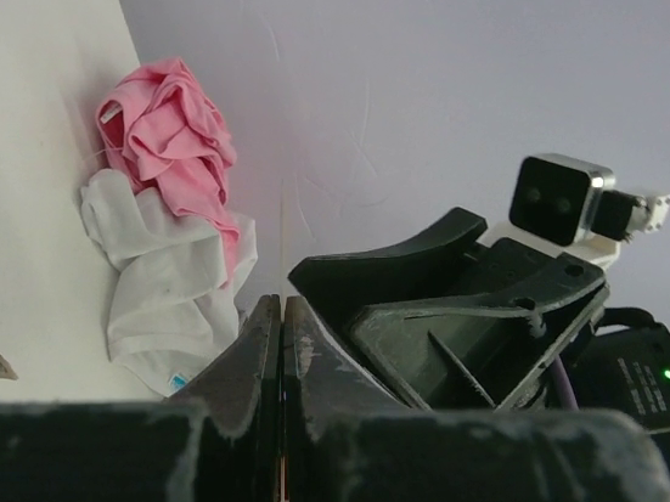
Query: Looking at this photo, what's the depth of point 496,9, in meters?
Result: Roughly 0.680m.
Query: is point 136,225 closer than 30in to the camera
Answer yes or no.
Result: Yes.
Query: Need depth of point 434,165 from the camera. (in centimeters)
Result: Roughly 74.3cm.
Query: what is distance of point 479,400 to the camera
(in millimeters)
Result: Roughly 225mm.
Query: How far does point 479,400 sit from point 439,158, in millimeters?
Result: Roughly 555mm.
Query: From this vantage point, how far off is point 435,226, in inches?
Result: Roughly 11.4in.
